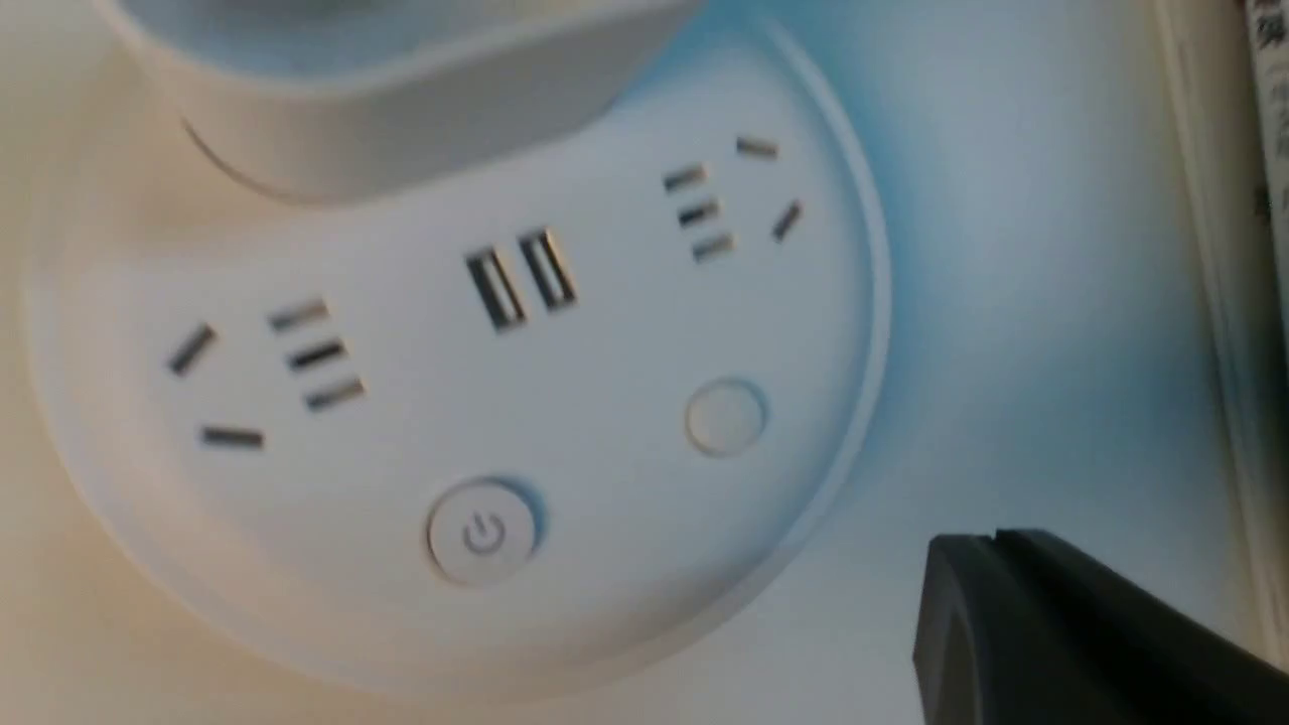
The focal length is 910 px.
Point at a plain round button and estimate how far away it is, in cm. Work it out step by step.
Pixel: (727, 416)
Edges: (726, 378), (726, 457)
Apparent size = 457 - 378 = 79 px
Physical size: about 1.3 cm
Depth = focal length * physical size / apparent size = 910 * 1.3 / 79 = 15.0 cm
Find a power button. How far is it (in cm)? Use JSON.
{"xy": [480, 532], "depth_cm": 13.4}
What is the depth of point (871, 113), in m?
0.20
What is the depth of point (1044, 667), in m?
0.09
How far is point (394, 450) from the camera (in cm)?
13.3
